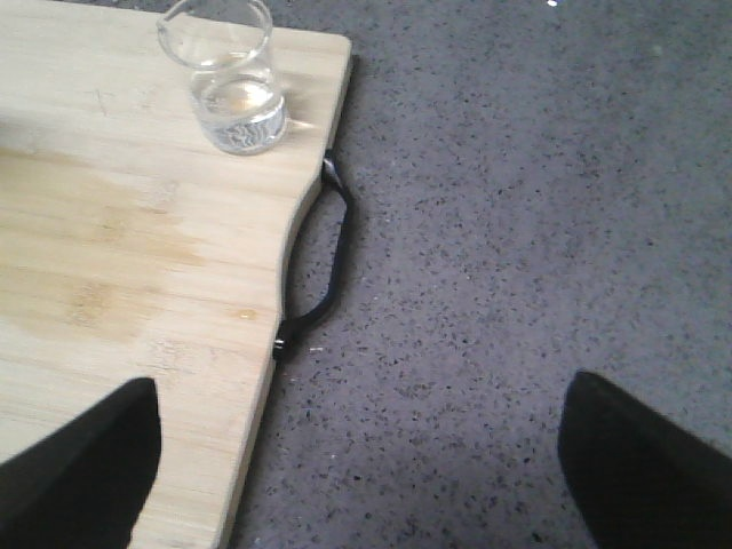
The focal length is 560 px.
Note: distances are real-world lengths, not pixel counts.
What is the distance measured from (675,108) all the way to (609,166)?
62mm

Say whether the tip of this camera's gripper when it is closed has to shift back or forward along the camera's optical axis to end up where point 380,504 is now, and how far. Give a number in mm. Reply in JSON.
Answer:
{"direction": "forward", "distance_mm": 103}

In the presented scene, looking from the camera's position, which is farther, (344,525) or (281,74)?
(281,74)

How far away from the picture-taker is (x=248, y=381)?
22.6 centimetres

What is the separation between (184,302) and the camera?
0.798 ft

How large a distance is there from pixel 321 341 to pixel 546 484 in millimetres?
110

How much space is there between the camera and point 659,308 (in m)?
0.262

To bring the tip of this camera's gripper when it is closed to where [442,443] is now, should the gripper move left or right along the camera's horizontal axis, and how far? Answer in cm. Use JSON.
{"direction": "right", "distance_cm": 2.9}

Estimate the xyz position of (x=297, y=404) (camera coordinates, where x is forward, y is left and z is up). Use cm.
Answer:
(23.9, 3.1, -6.0)

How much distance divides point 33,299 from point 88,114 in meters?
0.107

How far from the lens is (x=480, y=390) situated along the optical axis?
243 millimetres

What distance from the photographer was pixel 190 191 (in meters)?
0.272

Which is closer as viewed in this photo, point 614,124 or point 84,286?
point 84,286

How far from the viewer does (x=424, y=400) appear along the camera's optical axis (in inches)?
9.46

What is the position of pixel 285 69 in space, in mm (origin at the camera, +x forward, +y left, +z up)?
(313, 48, 108)

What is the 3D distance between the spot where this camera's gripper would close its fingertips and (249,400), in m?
0.117

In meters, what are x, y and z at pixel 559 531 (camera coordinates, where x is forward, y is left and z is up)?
(0.217, -0.072, -0.103)

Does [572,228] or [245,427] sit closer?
[245,427]

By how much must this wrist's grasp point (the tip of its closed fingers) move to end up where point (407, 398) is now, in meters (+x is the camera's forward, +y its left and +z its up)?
(0.124, -0.015, -0.027)

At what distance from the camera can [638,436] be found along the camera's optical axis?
0.299 feet

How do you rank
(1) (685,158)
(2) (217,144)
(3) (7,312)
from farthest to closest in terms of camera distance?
1. (1) (685,158)
2. (2) (217,144)
3. (3) (7,312)

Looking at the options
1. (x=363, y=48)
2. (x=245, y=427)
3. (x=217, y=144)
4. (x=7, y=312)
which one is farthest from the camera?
(x=363, y=48)

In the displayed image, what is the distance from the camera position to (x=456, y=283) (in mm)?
268

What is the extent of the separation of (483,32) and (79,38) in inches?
9.46

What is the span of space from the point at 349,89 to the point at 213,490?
227 millimetres

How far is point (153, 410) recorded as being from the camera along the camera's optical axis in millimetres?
112

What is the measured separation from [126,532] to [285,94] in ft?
0.805
